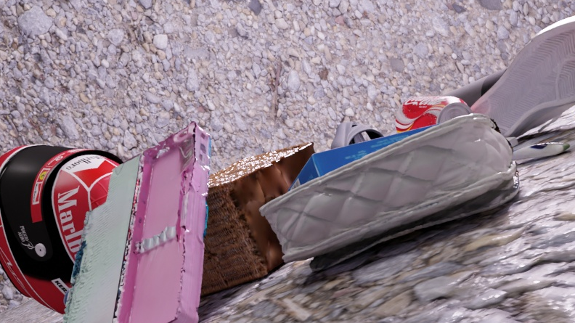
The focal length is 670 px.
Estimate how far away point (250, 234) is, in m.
0.698
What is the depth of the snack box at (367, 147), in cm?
66.8
